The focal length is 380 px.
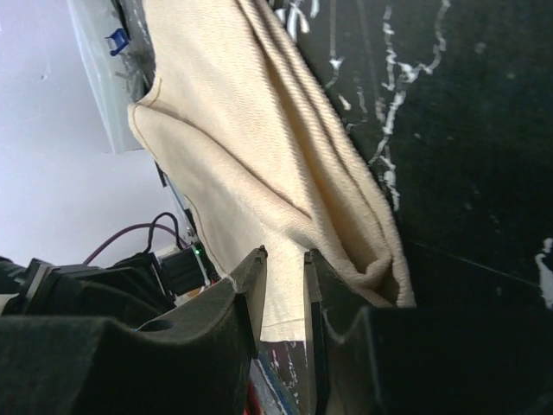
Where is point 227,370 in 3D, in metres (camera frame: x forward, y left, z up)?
(0.082, 0.010, -0.035)

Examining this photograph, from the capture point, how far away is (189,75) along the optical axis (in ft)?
0.689

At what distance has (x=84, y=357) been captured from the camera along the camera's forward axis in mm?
35

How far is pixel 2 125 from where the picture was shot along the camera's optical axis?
0.608 meters

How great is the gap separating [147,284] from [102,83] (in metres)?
0.250

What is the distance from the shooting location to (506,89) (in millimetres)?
59

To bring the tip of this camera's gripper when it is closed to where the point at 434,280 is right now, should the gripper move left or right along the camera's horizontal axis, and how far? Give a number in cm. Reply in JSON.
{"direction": "right", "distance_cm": 3.8}

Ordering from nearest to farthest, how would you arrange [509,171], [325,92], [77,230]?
1. [509,171]
2. [325,92]
3. [77,230]

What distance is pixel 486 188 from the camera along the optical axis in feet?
0.226

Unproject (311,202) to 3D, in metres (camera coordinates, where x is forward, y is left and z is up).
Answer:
(0.126, -0.012, 0.002)

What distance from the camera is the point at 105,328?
0.039 metres

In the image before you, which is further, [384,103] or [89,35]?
[89,35]

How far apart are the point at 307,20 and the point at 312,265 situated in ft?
0.238

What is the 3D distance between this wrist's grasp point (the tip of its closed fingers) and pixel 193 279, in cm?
42.4

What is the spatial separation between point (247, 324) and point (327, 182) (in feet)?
0.162

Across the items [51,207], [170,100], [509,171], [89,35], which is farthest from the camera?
[51,207]

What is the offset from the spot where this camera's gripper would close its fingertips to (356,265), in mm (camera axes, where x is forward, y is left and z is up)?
(-26, -24, 0)

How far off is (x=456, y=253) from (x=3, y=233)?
0.819 meters

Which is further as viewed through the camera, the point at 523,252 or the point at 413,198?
the point at 413,198

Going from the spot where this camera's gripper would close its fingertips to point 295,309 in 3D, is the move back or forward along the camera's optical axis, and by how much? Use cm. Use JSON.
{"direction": "forward", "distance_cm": 4.1}

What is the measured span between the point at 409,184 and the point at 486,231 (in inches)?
0.86

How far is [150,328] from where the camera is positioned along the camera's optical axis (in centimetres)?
7.1

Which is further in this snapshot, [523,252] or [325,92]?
[325,92]

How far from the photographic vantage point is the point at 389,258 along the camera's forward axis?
0.341ft

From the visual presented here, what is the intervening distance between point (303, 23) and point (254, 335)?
0.314ft

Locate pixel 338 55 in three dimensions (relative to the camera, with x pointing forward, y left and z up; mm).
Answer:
(98, -16, 40)

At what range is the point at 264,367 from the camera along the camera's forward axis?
0.456 meters
